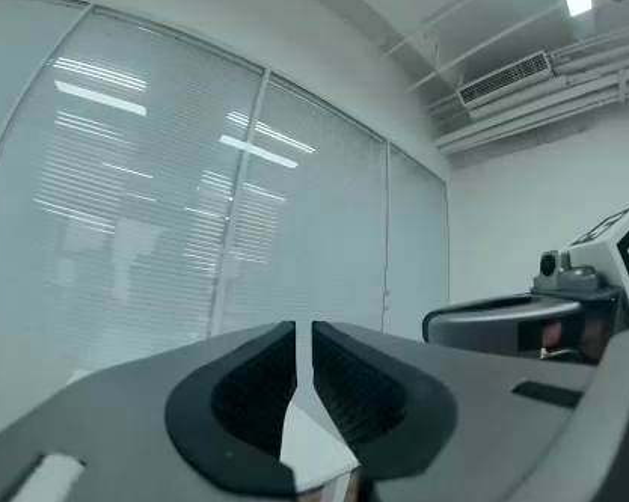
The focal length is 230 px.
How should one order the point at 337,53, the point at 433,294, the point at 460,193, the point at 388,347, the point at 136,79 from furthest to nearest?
the point at 460,193
the point at 433,294
the point at 337,53
the point at 136,79
the point at 388,347

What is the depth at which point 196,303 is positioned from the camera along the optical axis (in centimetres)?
90.5

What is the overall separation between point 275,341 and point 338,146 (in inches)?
59.72

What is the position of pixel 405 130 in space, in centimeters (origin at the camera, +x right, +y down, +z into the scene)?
(88.8, -112.5, 191.5)

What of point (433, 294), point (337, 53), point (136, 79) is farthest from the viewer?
point (433, 294)

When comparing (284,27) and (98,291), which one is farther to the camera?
(284,27)

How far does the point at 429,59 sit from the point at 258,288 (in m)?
2.69

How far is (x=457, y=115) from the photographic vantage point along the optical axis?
87.92 inches

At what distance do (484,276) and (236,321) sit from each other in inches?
90.27

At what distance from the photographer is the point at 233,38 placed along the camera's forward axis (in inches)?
37.37

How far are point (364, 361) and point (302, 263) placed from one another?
1135 mm

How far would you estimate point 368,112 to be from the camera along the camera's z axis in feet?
5.30

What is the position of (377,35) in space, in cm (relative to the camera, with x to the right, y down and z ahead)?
(70.0, -215.2, 166.4)

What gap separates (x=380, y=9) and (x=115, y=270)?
270.4 cm

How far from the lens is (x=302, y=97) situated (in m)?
1.25

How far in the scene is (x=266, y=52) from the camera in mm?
1087

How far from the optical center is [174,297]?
849mm

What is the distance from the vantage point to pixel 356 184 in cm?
148.0

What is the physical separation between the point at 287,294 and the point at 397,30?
2.49 meters

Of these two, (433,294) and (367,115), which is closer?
(367,115)

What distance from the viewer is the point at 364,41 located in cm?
170.7

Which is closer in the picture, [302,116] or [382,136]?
[302,116]

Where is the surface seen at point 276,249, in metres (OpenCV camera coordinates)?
(-0.187, -0.005, 1.125)
